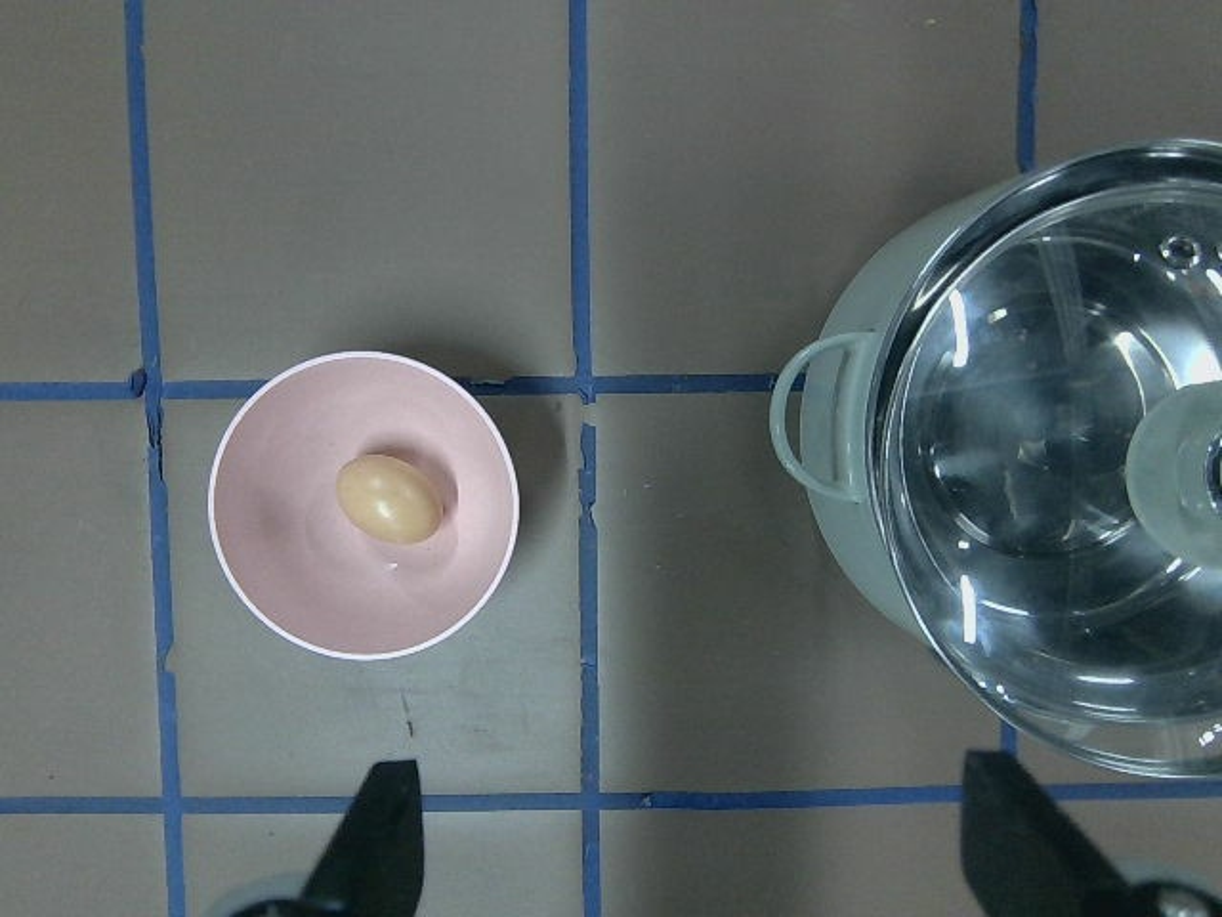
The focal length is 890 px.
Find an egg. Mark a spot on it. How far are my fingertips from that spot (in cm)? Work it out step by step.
Where the fingertips would meet: pixel (684, 779), depth ≈ 16.0 cm
Egg: pixel (388, 497), depth ≈ 45.5 cm
Forward = object depth - fingertip depth = 45.5 - 16.0 = 29.5 cm
Right of the fingertips ≈ -12.9 cm
Down from the fingertips ≈ -3.9 cm
Straight-line distance = √(forward² + right² + down²) = √(29.5² + (-12.9)² + (-3.9)²) = 32.4 cm
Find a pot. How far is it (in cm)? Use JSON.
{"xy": [1007, 457], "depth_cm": 45.6}
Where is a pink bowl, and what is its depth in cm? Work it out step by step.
Pixel: (346, 593)
Edges: (363, 352), (363, 658)
Size in the image = 658 - 352 = 306 px
Real size ≈ 14.8 cm
Depth = focal length · real size / size in the image = 890 · 14.8 / 306 = 43.0 cm
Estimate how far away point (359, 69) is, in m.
0.477
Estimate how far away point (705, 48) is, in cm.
47.8
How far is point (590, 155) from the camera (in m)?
0.482
